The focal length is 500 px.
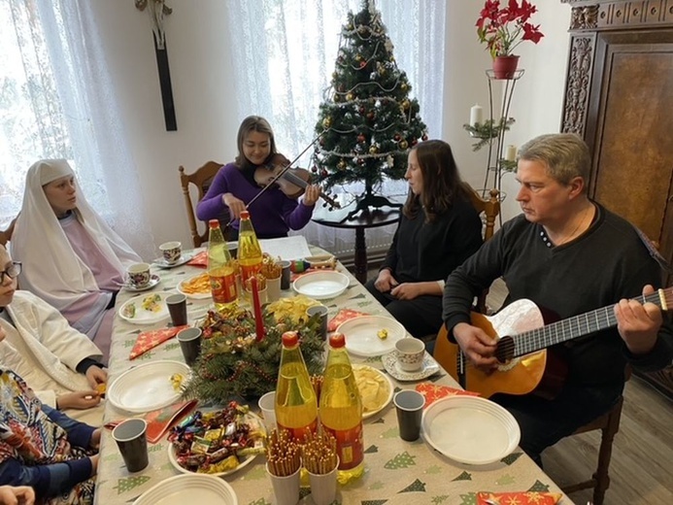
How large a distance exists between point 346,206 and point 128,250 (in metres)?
1.29

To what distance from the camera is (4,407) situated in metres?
1.15

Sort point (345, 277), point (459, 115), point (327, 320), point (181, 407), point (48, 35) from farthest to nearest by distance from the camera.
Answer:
point (459, 115) > point (48, 35) > point (345, 277) > point (327, 320) > point (181, 407)

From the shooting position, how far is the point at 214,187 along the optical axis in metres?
2.63

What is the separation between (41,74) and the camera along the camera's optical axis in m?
2.74

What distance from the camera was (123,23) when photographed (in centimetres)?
286

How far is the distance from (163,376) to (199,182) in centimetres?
178

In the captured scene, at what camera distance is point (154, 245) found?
3.24 meters

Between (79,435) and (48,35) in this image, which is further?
(48,35)

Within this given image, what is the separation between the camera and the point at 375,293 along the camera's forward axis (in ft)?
7.43

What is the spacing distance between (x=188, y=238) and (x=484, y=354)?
2.39m

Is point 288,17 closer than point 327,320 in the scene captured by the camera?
No

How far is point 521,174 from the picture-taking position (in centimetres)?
147

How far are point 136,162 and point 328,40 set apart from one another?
1.43 metres

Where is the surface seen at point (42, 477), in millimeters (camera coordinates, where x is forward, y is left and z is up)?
(1148, 680, -519)

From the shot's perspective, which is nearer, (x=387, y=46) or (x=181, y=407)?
(x=181, y=407)

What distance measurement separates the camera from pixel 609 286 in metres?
1.36

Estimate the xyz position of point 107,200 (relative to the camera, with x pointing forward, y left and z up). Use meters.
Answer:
(3.05, 1.41, 0.32)

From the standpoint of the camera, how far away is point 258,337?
1.13m

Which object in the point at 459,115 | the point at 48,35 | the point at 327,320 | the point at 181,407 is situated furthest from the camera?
the point at 459,115

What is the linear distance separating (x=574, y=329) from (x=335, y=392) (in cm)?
74

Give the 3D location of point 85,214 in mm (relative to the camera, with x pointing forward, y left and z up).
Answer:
(2289, 1153, 177)

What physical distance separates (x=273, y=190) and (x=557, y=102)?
1.94m
